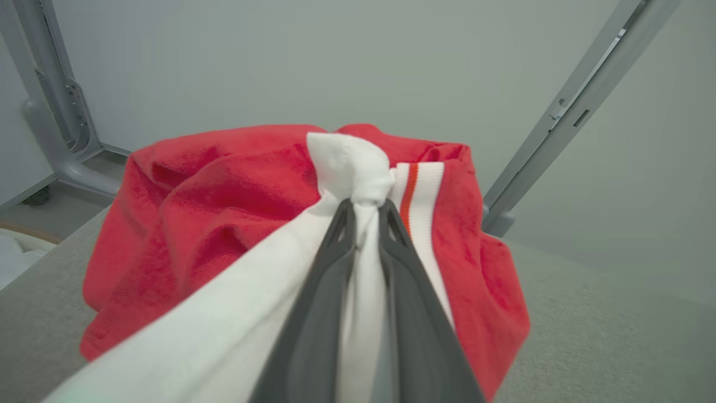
[request] Of the spot at [563, 248] and the spot at [314, 22], which one is farther from the camera?
[reply] The spot at [563, 248]
[request] Distance from the spot at [262, 72] to the spot at [70, 168]? A rough figure will do.
[reply] 485 mm
[request] Which is more close to camera, the spot at [450, 32] or the spot at [262, 72]?
[reply] The spot at [450, 32]
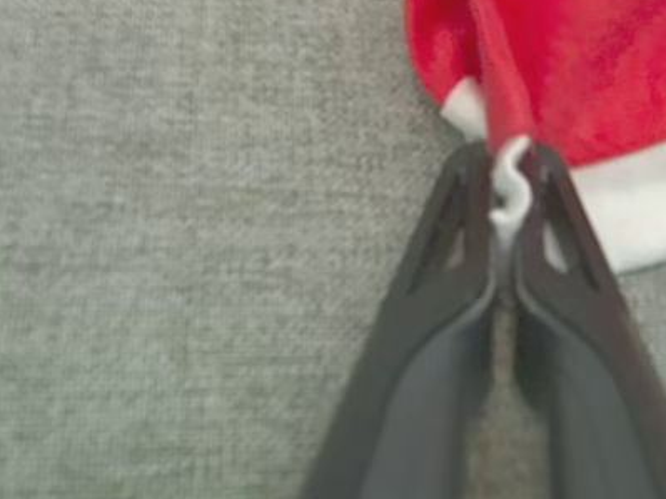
[request] Distance from the spot at [236, 146] to the spot at [45, 251]? A rough figure will do.
[reply] 22 mm
